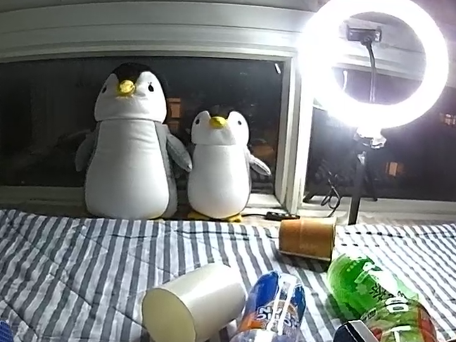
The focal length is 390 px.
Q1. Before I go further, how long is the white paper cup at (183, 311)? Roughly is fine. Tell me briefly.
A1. Approximately 11 cm.

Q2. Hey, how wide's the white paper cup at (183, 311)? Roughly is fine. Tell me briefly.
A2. Best guess: 7 cm.

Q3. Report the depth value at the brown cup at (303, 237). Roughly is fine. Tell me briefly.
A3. About 55 cm.

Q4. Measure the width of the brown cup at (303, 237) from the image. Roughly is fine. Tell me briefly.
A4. roughly 6 cm

